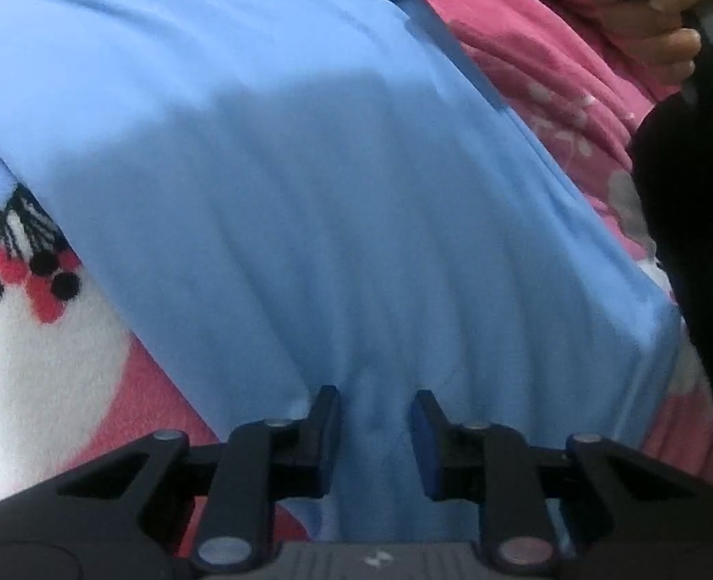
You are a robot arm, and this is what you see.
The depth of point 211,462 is 8.8 cm.
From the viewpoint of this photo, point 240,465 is 8.3 cm away.
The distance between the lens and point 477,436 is 9.7 cm.
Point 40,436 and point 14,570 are 10.8 cm apart.
